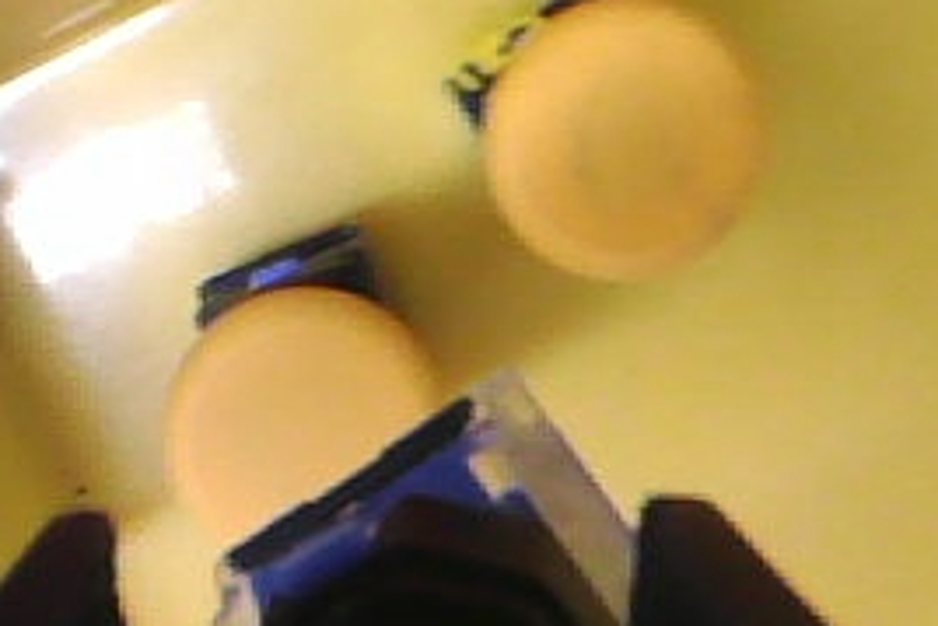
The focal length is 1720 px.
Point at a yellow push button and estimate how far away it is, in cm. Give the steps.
Position in the image: (621, 110)
Edges: (522, 238), (722, 38)
Size in the image = sqrt((722 - 522)^2 + (238 - 38)^2) = 283 px
Actual size: about 3.8 cm
Distance = focal length * actual size / size in the image = 1720 * 3.8 / 283 = 23.1 cm
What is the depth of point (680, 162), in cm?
23.0
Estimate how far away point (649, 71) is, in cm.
22.8
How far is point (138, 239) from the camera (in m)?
0.304
